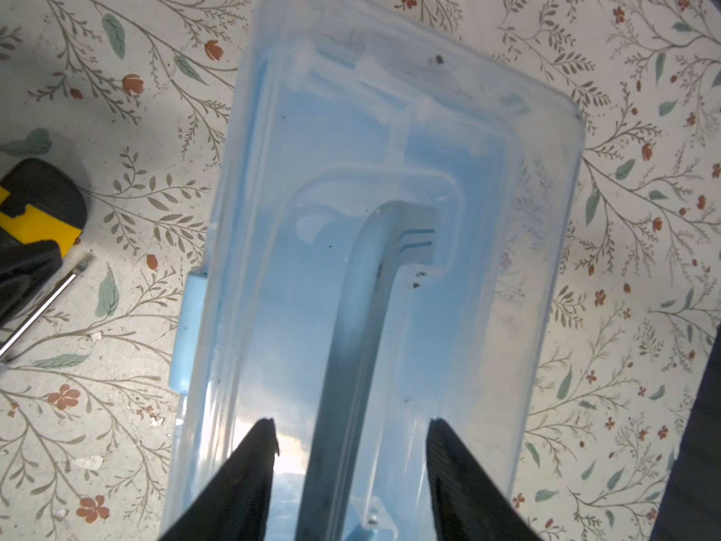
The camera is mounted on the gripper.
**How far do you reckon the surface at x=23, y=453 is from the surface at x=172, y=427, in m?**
0.082m.

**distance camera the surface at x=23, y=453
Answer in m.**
0.183m.

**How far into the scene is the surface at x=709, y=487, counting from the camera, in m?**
0.402m.

